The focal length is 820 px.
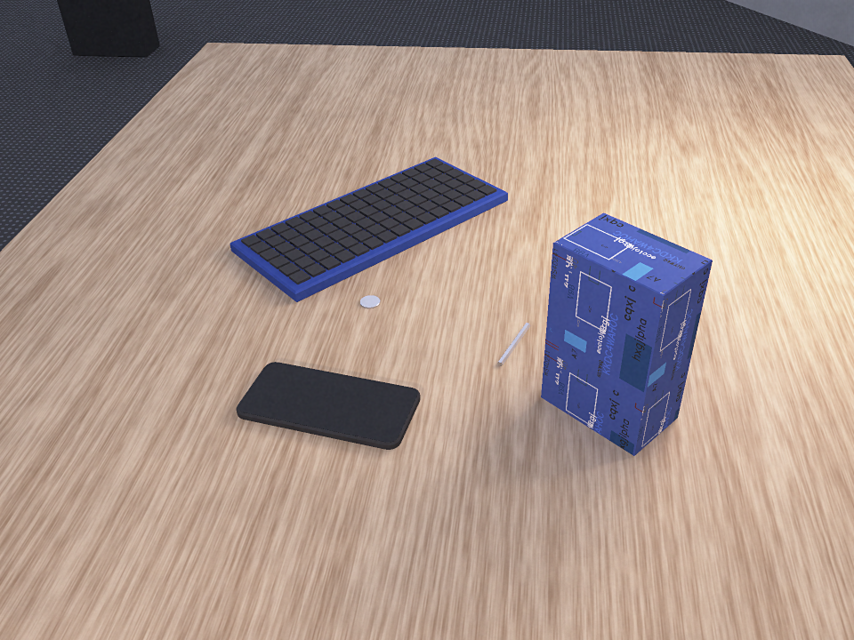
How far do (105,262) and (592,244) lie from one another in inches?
21.94

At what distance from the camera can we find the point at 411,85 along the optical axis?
50.29 inches

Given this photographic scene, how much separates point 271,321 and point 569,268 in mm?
327

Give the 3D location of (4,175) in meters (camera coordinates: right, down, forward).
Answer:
(-1.291, -0.442, 2.518)

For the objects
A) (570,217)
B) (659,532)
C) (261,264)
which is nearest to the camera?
(659,532)

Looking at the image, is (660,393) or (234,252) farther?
(234,252)

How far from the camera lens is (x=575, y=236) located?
62.0 centimetres

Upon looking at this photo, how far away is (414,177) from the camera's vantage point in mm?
1003

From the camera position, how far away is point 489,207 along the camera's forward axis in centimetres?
96.6

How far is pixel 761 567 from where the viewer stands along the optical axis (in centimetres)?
57.2

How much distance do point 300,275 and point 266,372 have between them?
0.14 metres

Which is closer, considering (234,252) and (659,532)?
(659,532)

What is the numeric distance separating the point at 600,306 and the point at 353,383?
233 mm

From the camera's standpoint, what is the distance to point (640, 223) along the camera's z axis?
0.94 meters

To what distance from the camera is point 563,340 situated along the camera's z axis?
0.66m

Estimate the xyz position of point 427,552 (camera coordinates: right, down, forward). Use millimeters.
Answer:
(0, 167, 589)

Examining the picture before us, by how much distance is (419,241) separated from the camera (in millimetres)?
911
